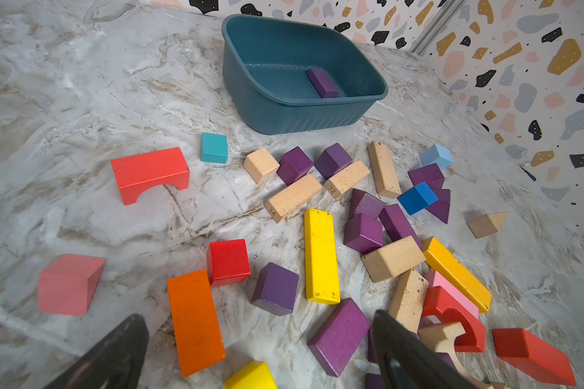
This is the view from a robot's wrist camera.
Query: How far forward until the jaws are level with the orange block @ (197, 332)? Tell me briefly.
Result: Something like 33 millimetres.
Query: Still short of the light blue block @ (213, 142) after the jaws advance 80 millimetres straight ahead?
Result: Yes
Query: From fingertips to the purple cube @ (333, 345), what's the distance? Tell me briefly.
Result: 132 millimetres in a straight line.
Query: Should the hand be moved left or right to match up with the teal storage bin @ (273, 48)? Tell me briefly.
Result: For the teal storage bin @ (273, 48), it's right.
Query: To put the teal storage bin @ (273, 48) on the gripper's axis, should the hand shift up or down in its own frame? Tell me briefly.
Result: Shift up.
